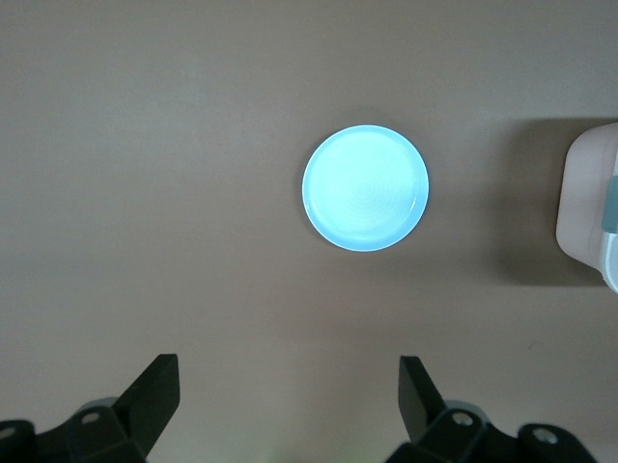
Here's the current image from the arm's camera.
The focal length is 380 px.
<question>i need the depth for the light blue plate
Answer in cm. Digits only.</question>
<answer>56.7</answer>
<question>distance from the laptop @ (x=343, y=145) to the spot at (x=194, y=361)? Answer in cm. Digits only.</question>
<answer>no laptop in this image</answer>
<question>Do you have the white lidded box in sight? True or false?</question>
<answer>true</answer>
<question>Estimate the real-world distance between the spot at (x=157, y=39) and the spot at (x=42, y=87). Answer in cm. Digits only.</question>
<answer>19.0</answer>
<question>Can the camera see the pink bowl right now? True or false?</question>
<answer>false</answer>
